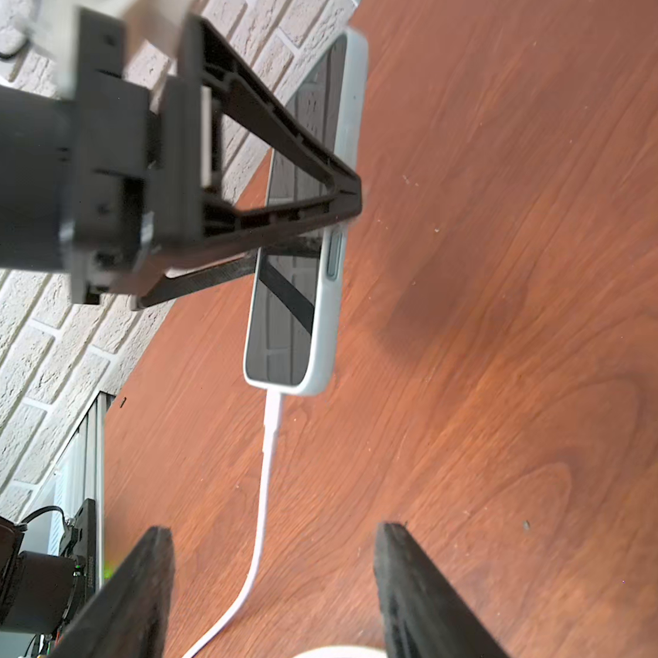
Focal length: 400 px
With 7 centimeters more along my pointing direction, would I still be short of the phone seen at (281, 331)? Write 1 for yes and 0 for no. 1
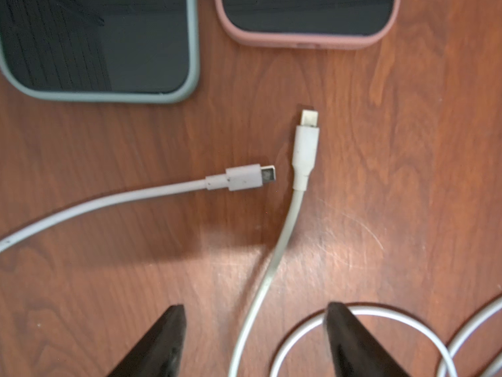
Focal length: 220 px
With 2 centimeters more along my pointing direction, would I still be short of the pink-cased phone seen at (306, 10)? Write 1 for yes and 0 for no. 1
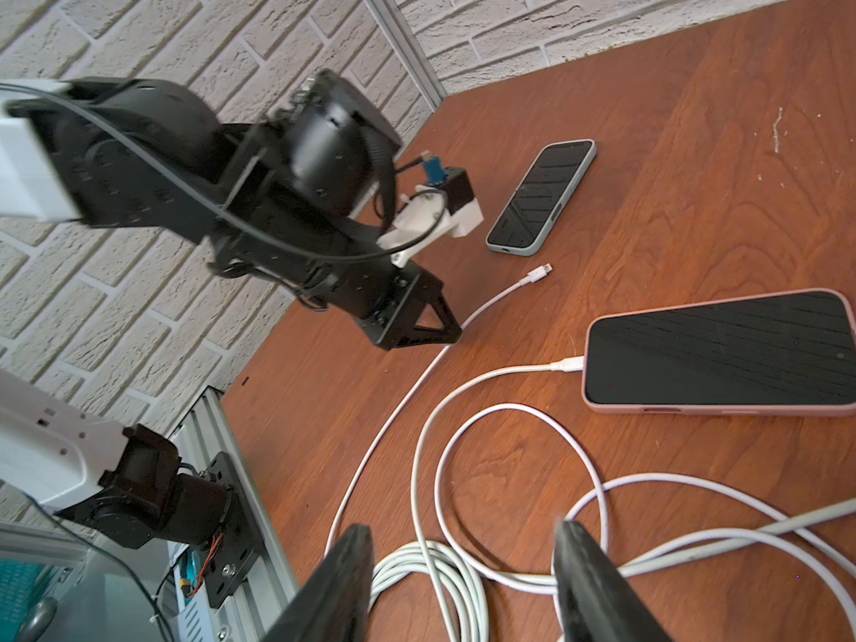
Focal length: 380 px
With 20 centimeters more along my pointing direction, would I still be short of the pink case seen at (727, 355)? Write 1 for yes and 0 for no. 0
